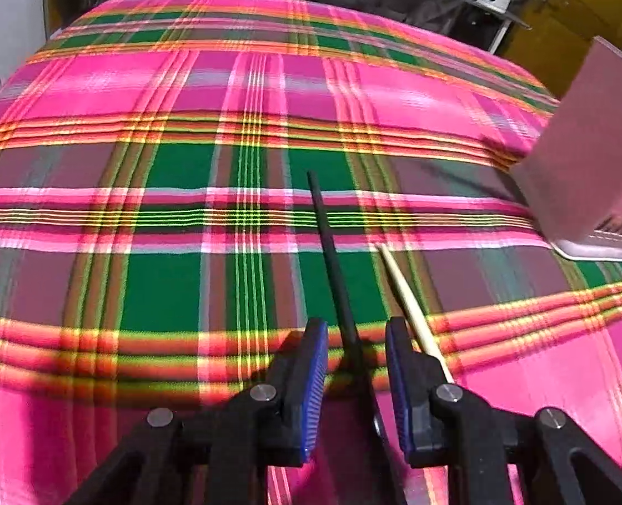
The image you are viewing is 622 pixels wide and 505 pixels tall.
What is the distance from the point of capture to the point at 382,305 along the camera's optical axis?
151mm

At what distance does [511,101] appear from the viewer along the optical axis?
343 mm

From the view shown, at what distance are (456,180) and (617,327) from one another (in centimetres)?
16.6

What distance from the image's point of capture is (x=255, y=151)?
192mm

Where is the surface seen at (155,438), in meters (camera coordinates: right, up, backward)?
(-0.038, -0.043, -0.065)

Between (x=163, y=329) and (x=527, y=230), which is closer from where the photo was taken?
(x=163, y=329)

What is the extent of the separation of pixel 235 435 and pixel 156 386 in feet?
0.208

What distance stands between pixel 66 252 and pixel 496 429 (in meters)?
0.178

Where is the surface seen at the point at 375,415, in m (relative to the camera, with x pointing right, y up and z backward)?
(0.023, -0.064, -0.122)

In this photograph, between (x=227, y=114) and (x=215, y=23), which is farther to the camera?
(x=215, y=23)

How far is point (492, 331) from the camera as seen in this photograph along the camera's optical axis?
151 mm

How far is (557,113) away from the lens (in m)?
0.191

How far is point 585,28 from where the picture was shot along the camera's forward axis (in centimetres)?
95.5

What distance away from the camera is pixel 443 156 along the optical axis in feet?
0.739

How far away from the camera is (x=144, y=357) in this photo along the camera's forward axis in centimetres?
11.9

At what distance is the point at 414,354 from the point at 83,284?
0.138 metres

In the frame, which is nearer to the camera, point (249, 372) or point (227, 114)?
point (249, 372)
